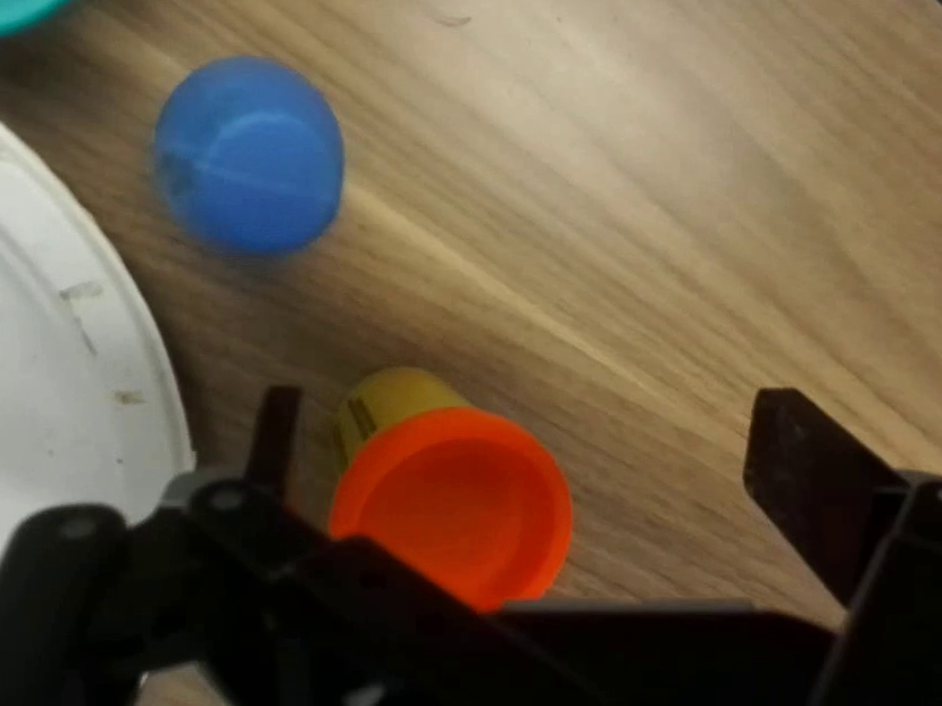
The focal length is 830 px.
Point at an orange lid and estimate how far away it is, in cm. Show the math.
Position in the image: (452, 491)
Endpoints: (361, 448), (566, 552)
Apparent size = sqrt((566 - 361)**2 + (552 - 448)**2) = 230 px
Actual size ~ 5.0 cm
Distance from the camera = focal length * actual size / apparent size = 830 * 5.0 / 230 = 18.0 cm
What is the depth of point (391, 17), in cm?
19.9
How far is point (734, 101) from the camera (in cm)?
22.1
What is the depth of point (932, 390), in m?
0.26
